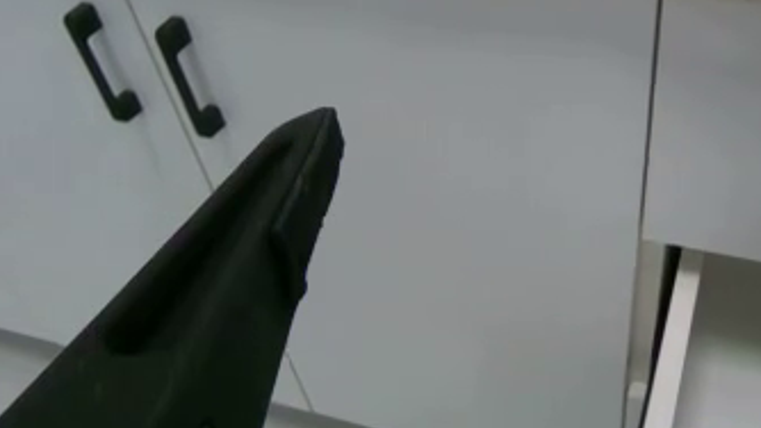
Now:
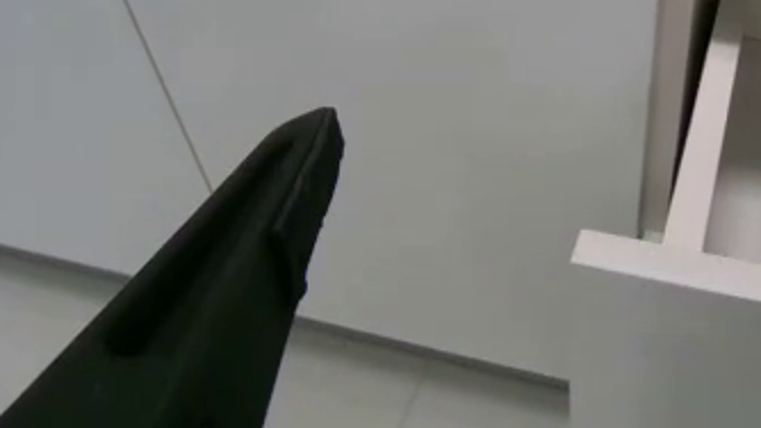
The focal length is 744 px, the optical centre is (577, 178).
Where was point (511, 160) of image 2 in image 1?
[526, 331]
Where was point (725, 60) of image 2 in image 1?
[690, 282]
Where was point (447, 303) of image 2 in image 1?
[471, 419]
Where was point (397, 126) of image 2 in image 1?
[435, 302]
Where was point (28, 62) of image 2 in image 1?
[132, 233]
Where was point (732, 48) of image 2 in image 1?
[694, 276]
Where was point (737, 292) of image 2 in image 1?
out of view
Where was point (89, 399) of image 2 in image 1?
on the gripper
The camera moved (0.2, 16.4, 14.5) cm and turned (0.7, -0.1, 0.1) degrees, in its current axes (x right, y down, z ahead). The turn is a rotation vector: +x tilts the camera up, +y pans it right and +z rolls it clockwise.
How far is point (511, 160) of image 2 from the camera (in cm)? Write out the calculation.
Same point in image 1: (526, 331)
Lens distortion: small
Corrected for the turn = (526, 331) rotated by (-0.7, 0.1, -0.1) degrees = (527, 341)
Parallax in y = 341 − 160 = 181 px
Pixels from centre = 341 − 178 = 163 px
Depth = (focal length × move down − pixels from centre × move ahead) ÷ parallax = (744 × 16.4 − 163 × 14.5) ÷ 181 = (12201.6 − 2363.5) ÷ 181 = 9838.1 ÷ 181 = 54.4 cm
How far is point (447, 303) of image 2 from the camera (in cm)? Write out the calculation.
Same point in image 1: (471, 419)
Lens distortion: small
Corrected for the turn = (471, 419) rotated by (-0.7, 0.1, -0.1) degrees = (472, 429)
Parallax in y = 429 − 303 = 126 px
Pixels from centre = 429 − 178 = 251 px
Depth = (focal length × move down − pixels from centre × move ahead) ÷ parallax = (744 × 16.4 − 251 × 14.5) ÷ 126 = (12201.6 − 3639.5) ÷ 126 = 8562.1 ÷ 126 = 68.0 cm
